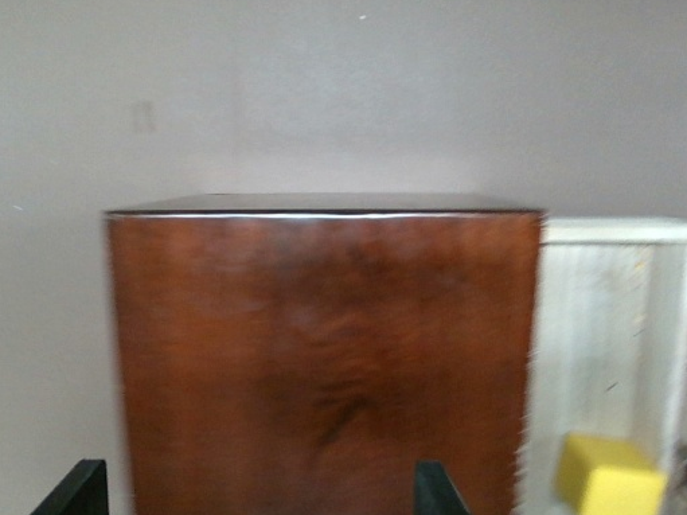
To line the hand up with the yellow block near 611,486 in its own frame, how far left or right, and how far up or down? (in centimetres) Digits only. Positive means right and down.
22.6, 9.7
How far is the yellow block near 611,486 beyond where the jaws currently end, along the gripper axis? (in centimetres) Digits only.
18.0
